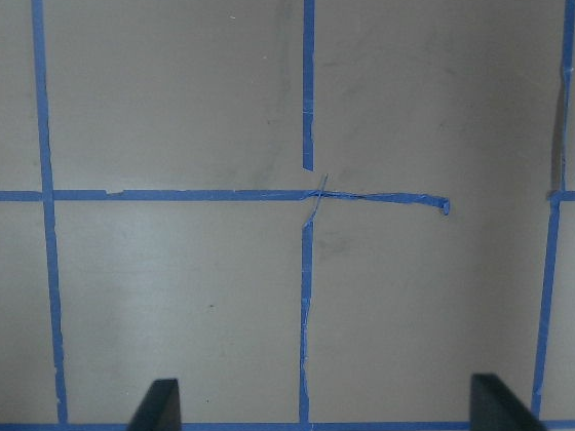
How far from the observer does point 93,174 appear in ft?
1.454

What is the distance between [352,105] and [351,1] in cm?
9.0

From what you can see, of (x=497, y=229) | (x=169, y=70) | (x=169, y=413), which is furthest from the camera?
(x=497, y=229)

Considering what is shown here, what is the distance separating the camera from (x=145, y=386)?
476mm

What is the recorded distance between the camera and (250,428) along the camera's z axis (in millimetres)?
485

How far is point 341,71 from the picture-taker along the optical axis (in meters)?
0.433

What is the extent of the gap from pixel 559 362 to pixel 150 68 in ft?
1.608

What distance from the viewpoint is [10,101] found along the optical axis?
1.417 feet

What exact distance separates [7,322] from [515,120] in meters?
0.523

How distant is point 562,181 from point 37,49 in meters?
0.499

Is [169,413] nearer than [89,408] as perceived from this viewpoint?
Yes

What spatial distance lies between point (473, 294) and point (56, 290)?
40.5cm

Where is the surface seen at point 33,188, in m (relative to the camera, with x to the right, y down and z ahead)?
(-0.238, -0.025, 0.444)

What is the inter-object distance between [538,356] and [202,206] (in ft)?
1.201

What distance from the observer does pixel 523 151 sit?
17.59 inches

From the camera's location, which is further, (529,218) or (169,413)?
(529,218)

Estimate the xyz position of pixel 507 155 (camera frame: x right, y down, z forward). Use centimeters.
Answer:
(20.6, -5.6, 44.7)

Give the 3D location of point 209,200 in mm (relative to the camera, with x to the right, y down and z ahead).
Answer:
(-73, -14, 449)

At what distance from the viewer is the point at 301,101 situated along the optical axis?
43.6 cm

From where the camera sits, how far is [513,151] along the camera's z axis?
0.447 m

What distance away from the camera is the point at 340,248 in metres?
0.458

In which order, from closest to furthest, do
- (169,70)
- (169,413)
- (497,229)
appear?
1. (169,413)
2. (169,70)
3. (497,229)
